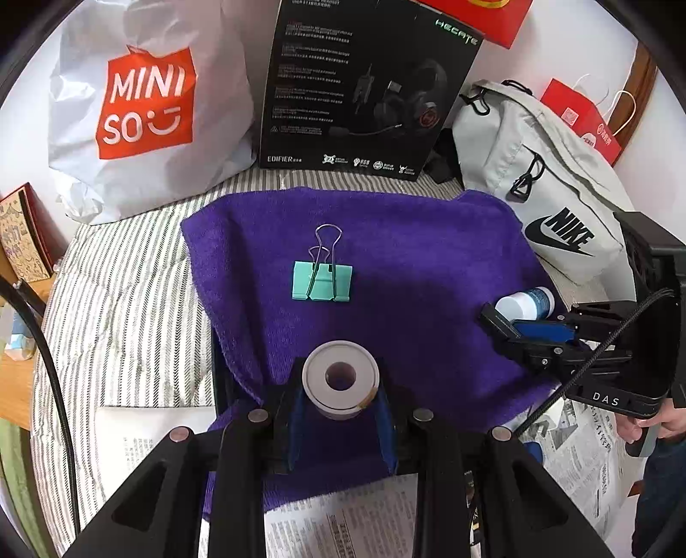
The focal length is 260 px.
From the viewpoint of this photo, the teal binder clip is 184 millimetres away.
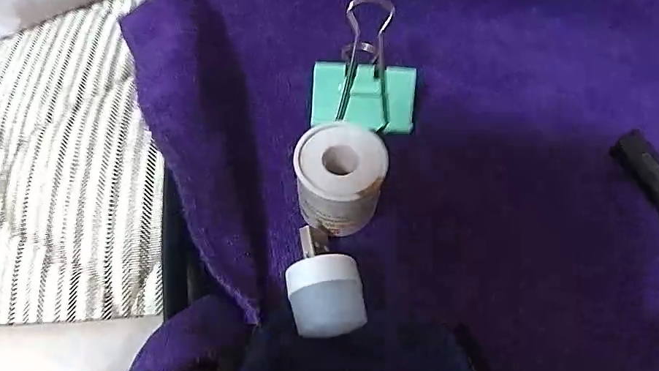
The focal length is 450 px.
From the viewpoint of this photo, the purple towel is 171 millimetres away.
